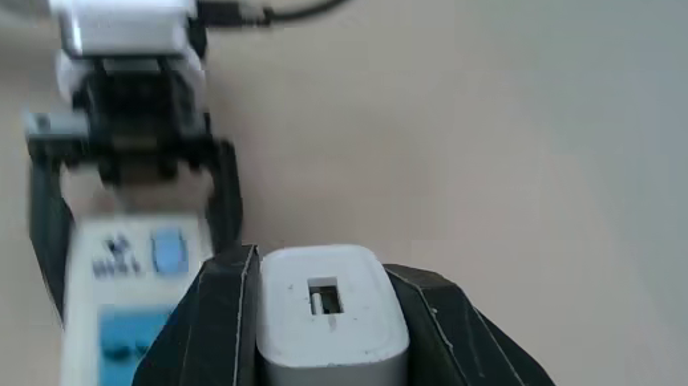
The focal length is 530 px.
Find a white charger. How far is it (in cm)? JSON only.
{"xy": [332, 334], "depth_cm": 7.5}
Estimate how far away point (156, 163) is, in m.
0.237
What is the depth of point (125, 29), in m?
0.172
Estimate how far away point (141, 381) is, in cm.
6.3
